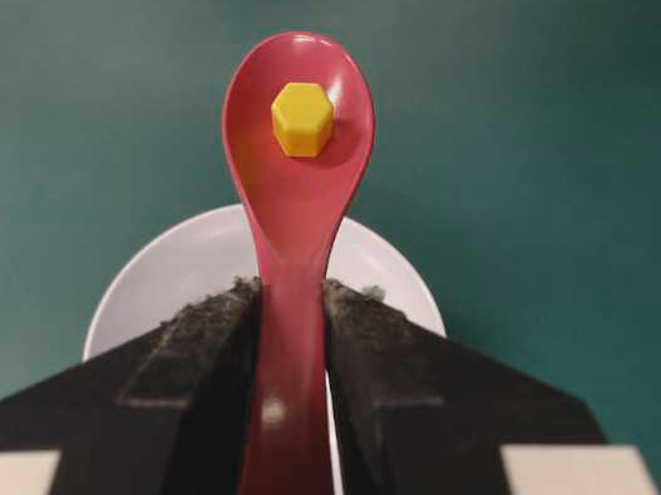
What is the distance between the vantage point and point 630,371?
1.337 feet

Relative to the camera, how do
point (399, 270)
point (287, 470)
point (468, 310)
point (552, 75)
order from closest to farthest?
1. point (287, 470)
2. point (399, 270)
3. point (468, 310)
4. point (552, 75)

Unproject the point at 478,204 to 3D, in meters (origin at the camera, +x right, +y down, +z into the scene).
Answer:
(0.082, -0.024, 0.455)

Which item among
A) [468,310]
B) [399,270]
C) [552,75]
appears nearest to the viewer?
[399,270]

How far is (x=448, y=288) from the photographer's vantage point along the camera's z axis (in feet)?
1.405

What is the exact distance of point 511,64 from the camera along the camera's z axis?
0.506 metres

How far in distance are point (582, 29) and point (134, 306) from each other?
1.104 ft

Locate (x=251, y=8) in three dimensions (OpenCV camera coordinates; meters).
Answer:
(-0.051, -0.153, 0.525)

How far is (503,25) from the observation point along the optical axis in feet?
1.708

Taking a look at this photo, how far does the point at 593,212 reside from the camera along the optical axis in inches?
17.88

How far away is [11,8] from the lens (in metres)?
0.520

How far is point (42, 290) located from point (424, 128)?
23.2 cm

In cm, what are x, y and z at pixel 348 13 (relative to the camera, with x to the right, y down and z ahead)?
(1.1, -14.9, 52.4)

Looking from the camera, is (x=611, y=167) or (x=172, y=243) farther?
(x=611, y=167)

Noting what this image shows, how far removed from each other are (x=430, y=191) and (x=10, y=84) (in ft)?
0.851

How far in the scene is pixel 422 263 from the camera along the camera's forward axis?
43.5cm

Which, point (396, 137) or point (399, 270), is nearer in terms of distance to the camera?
point (399, 270)

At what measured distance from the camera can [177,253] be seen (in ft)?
1.201

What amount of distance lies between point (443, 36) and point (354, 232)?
205 millimetres

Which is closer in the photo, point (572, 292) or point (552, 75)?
point (572, 292)

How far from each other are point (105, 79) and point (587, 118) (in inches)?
11.34

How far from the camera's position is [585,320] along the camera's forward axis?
421 millimetres

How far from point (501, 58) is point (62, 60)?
0.883 ft
